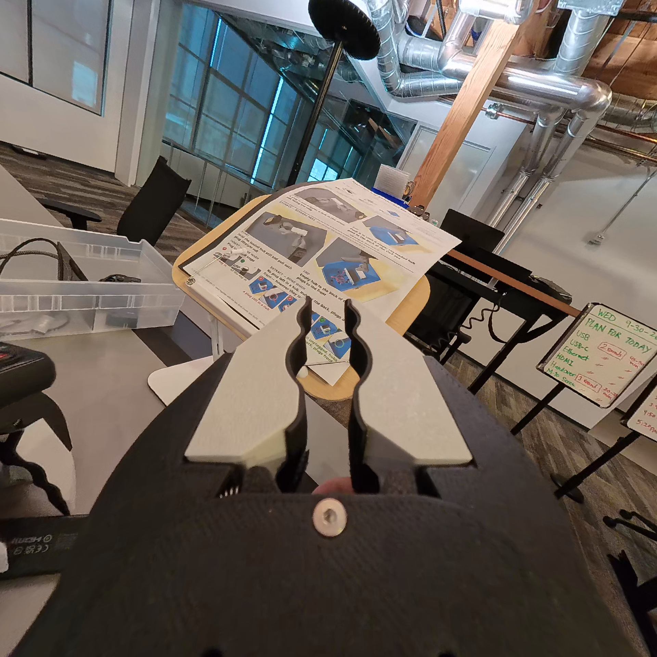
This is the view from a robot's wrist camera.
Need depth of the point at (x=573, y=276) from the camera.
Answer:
approximately 342.0 centimeters
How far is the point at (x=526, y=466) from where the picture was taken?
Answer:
approximately 6.2 centimeters
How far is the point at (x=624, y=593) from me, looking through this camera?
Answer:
approximately 155.9 centimeters
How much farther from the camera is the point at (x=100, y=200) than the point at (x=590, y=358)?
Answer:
approximately 226.7 centimeters
